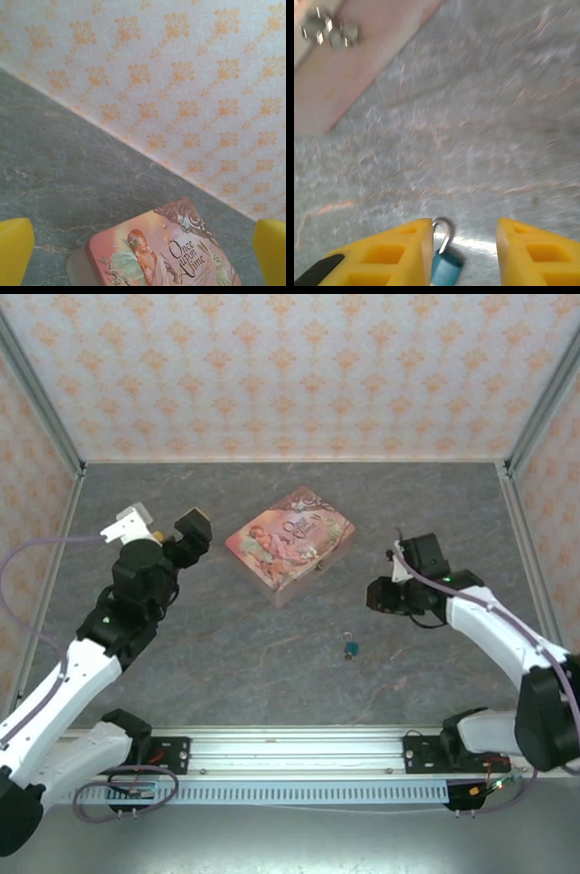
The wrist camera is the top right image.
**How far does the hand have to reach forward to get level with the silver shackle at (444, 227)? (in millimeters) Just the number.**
74

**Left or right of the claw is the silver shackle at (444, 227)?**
left

